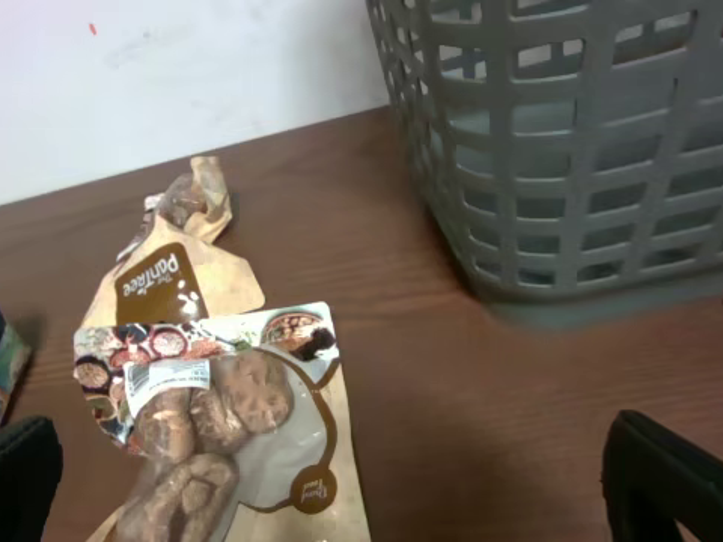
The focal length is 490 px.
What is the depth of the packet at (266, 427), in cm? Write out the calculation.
Actual size ~ 12.7 cm
Endpoints: (115, 442), (349, 420)
Size in the image = sqrt((349 - 115)**2 + (442 - 420)**2) = 235 px
Distance from the camera = focal length * actual size / size in the image = 490 * 12.7 / 235 = 26.5 cm
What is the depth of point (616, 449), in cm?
8.6
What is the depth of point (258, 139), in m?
0.62
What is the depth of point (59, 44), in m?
0.55
